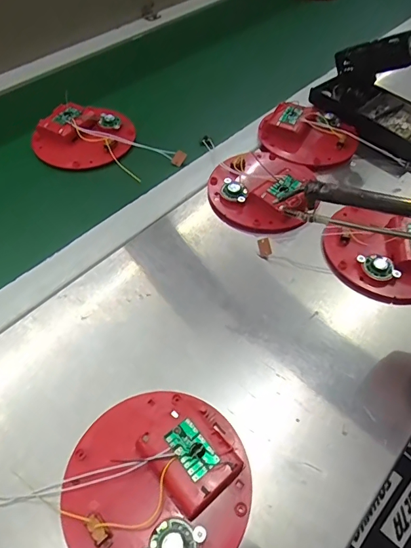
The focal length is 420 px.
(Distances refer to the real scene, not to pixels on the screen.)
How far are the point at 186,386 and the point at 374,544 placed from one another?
0.224 meters

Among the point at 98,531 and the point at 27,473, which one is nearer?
the point at 98,531

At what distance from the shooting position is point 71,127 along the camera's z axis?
19.92 inches

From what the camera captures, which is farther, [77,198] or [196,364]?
[77,198]

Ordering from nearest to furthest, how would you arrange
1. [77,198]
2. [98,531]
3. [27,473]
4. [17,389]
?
[98,531]
[27,473]
[17,389]
[77,198]

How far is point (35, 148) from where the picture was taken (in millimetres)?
507

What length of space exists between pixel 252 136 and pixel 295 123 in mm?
56

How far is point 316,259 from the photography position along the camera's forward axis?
16.80 inches

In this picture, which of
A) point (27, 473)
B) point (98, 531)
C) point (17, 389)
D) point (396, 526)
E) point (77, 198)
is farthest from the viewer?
point (77, 198)

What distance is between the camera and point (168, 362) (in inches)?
13.39

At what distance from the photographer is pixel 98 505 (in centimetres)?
27.0

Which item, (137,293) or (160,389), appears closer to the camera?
(160,389)

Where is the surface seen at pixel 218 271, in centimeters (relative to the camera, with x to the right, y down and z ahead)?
(1.5, -0.3, 47.8)

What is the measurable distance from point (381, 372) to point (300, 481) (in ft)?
0.503

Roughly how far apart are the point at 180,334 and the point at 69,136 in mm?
300

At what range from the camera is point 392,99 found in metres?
0.528

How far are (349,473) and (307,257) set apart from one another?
8.23 inches

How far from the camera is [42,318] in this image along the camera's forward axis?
362 mm

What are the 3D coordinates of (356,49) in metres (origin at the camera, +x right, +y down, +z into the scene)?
(0.193, -0.287, 0.521)

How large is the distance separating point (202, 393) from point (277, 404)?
5.8 cm

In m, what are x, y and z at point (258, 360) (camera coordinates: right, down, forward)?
(0.043, 0.070, 0.337)

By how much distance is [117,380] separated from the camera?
331mm

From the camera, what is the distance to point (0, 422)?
311 millimetres
